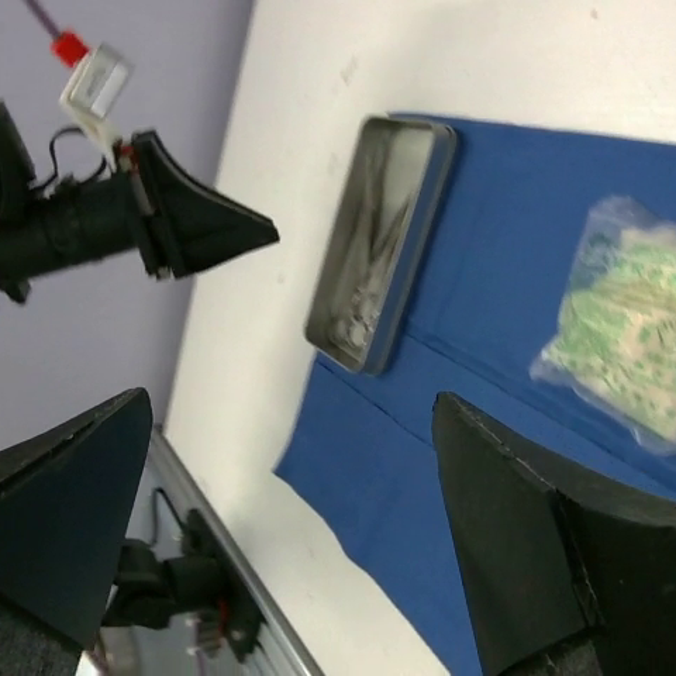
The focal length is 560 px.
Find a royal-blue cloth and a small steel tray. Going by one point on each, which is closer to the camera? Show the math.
Royal-blue cloth: pixel (524, 189), depth ≈ 36.3 cm
Small steel tray: pixel (396, 183), depth ≈ 46.1 cm
Depths: 36.3 < 46.1
Answer: royal-blue cloth
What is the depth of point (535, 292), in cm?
35.0
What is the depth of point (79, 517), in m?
0.104
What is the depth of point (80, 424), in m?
0.114
